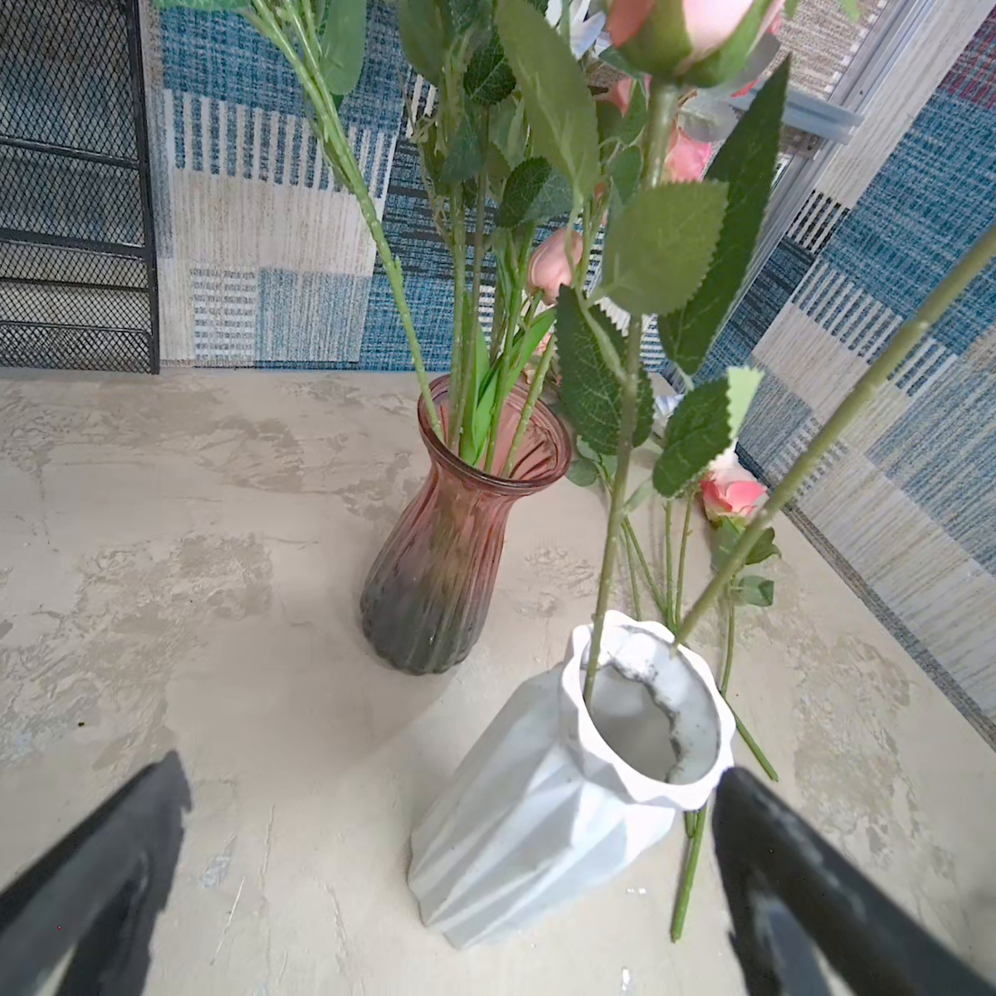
To line up on the rose at pixel 554,261, the camera view shows the gripper should go up.
To line the gripper up with the stem at pixel 665,91, it should move 55mm to the right and 106mm up.
To bring the fingertips to the white faceted vase at pixel 554,807, the gripper must move 44mm to the right, 118mm down and 80mm forward.
The horizontal offset in the image from the tool tip to the rose at pixel 554,261 is 66mm to the right.
